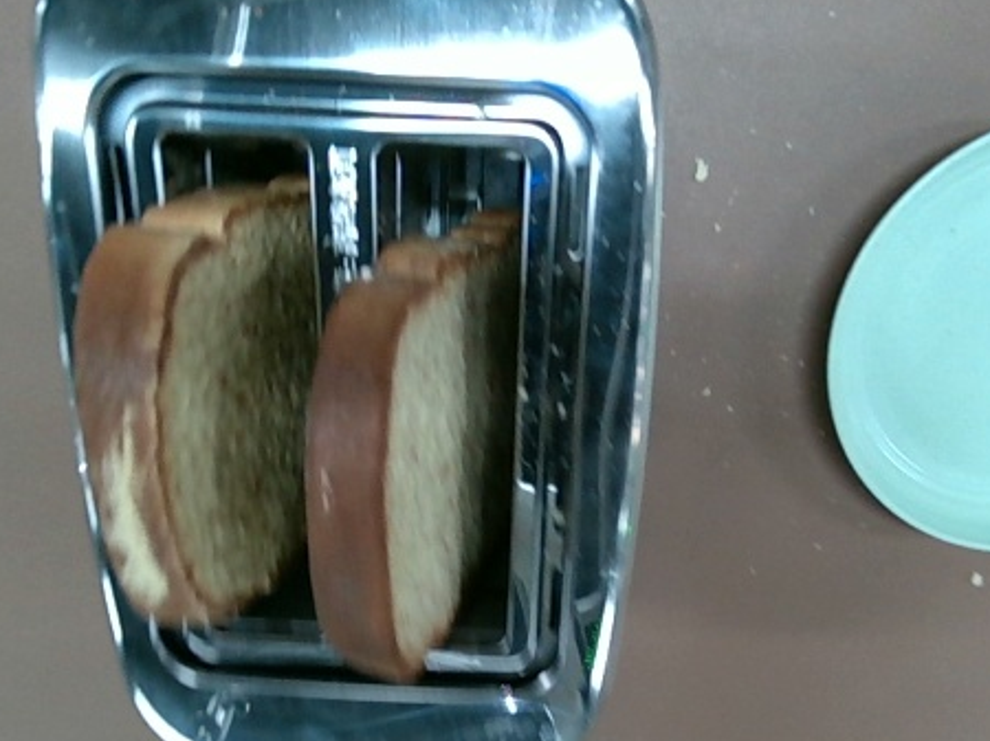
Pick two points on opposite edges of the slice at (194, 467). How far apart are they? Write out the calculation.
Actual span ~ 10.2 cm
Edges: (194, 194), (194, 621)
Span in pixels = 621 - 194 = 427 px
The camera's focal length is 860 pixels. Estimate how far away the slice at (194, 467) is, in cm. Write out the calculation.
Depth = focal length * actual span / span in pixels = 860 * 10.2 / 427 = 20.5 cm
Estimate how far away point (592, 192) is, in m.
0.204
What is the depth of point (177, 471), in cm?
18.7
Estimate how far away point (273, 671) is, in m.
0.254
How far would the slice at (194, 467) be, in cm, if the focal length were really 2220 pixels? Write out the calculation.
Depth = focal length * actual span / span in pixels = 2220 * 10.2 / 427 = 53.0 cm
